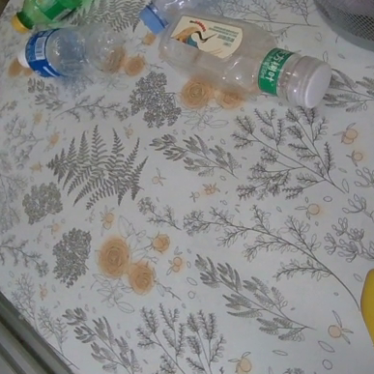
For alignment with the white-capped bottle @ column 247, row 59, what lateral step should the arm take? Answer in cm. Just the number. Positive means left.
-7
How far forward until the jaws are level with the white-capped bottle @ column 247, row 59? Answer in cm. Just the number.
25
